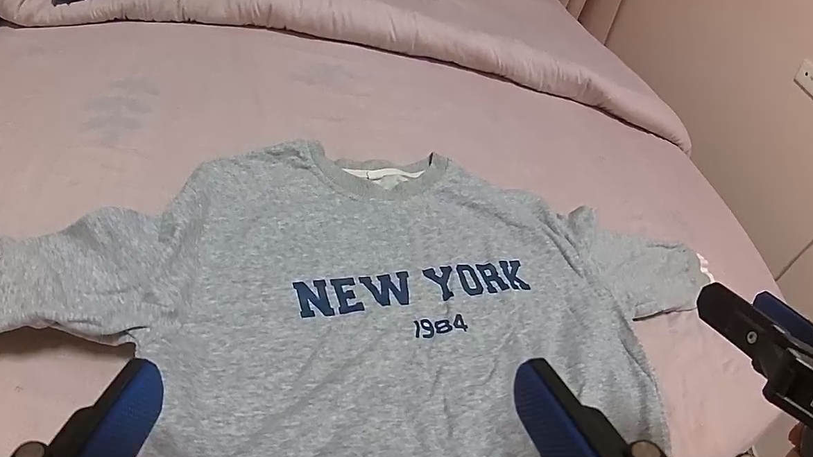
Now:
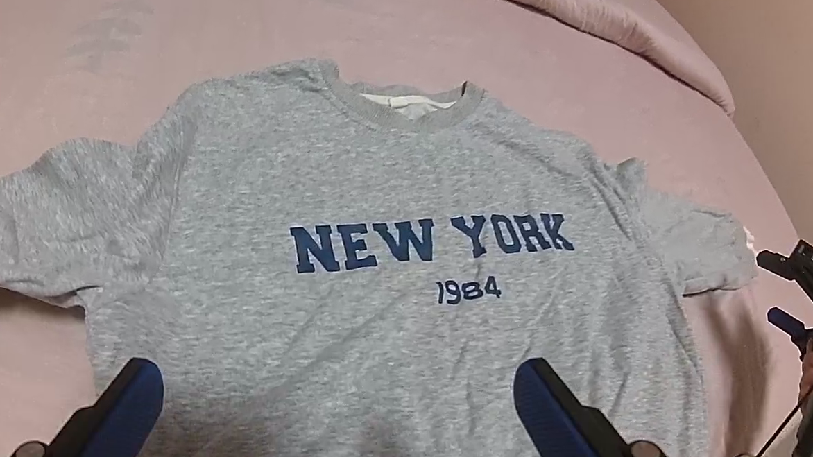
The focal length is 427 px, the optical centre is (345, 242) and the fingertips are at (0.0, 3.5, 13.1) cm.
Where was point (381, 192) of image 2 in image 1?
[365, 251]
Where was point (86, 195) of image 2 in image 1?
[120, 256]
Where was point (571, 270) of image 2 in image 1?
[528, 306]
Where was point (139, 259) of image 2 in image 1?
[173, 307]
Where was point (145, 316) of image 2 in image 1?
[183, 352]
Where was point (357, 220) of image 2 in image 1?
[346, 275]
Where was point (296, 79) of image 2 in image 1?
[289, 158]
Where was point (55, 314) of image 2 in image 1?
[99, 353]
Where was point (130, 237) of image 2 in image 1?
[164, 290]
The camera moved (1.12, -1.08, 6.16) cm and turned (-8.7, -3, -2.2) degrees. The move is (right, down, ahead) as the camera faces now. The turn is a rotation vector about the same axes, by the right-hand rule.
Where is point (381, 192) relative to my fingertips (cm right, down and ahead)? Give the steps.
Same point in image 1: (365, 251)
Lens distortion: small
Corrected for the turn = (365, 251) rotated by (8.7, 3, 2.2) degrees = (389, 187)
Shift in x = 389 - 381 = 8 px, too small to triangulate
Depth ~ 28.9 cm
Right of the camera = (x - centre x) * depth / focal length = (381 - 345) * 28.9 / 427 = 2.4 cm
Down from the camera = (y - centre y) * depth / focal length = (192 - 242) * 28.9 / 427 = -3.4 cm
From the fingertips = (right, down, depth) - fingertips = (2.4, -3.4, 28.9) - (0.0, 3.5, 13.1) = (2.4, -6.9, 15.8) cm
Would closing now pinch that exact spot? no
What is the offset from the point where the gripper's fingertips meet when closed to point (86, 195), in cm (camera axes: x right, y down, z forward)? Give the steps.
Same point in image 1: (120, 256)
Lens distortion: too large to triangulate
Depth ~ 23.3 cm
Right of the camera ~ -16.4 cm
Down from the camera ~ -3.0 cm
From the fingertips = (right, down, depth) - fingertips = (-16.4, -3.0, 23.3) - (0.0, 3.5, 13.1) = (-16.4, -6.5, 10.2) cm
Would closing now pinch that exact spot? no
